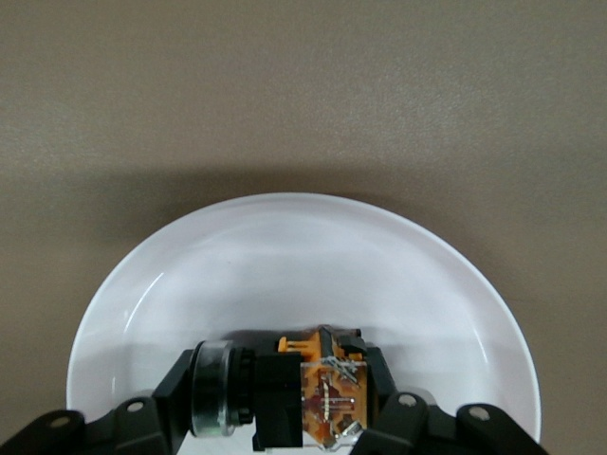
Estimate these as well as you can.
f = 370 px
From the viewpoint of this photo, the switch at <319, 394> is 0.131 m away.
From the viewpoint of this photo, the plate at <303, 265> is 0.146 m away.
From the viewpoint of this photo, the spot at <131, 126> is 0.146 m away.
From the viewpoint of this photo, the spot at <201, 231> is 0.140 m away.
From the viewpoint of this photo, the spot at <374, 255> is 0.143 m away.
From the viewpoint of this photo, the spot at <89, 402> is 0.151 m away.
